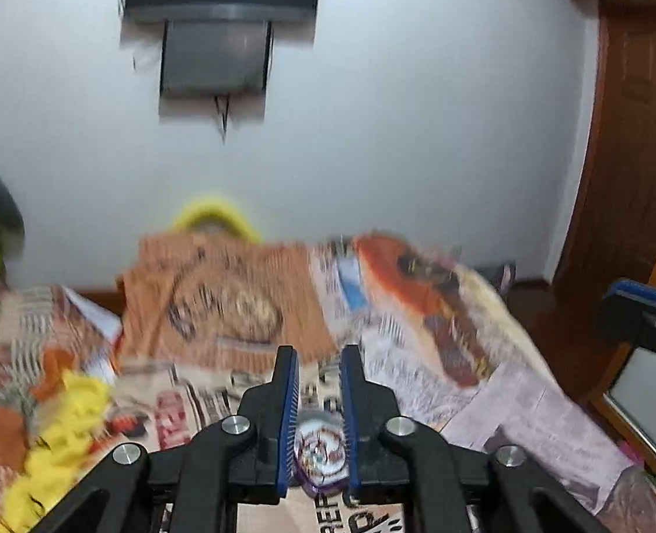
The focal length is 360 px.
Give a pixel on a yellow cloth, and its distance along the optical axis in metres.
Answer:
(59, 433), 0.354 metres

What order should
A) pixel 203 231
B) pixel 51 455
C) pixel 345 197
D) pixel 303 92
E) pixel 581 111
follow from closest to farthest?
pixel 51 455
pixel 303 92
pixel 203 231
pixel 345 197
pixel 581 111

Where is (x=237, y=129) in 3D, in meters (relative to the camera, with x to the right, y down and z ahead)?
(-0.348, -0.530, 1.290)

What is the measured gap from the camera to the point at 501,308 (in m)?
0.763

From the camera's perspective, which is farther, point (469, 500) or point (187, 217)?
point (187, 217)

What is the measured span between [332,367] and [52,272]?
1.489 m

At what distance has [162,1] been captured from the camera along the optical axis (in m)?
0.923

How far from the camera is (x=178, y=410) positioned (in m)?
0.370

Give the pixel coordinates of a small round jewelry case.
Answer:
(320, 453)

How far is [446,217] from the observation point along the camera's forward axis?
1.716m

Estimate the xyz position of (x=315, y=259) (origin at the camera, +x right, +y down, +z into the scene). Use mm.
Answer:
(-31, -18, 897)

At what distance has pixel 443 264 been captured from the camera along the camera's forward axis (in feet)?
2.786

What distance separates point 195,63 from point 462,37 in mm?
1175

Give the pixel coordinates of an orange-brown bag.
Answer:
(228, 293)

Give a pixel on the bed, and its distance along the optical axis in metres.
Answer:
(525,416), 0.406 metres

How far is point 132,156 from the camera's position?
1208mm

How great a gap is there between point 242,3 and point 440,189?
1.203 m

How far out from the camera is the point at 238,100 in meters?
1.240

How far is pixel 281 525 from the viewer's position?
0.901ft

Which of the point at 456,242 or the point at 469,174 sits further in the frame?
the point at 456,242

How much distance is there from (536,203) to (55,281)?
2.587 m
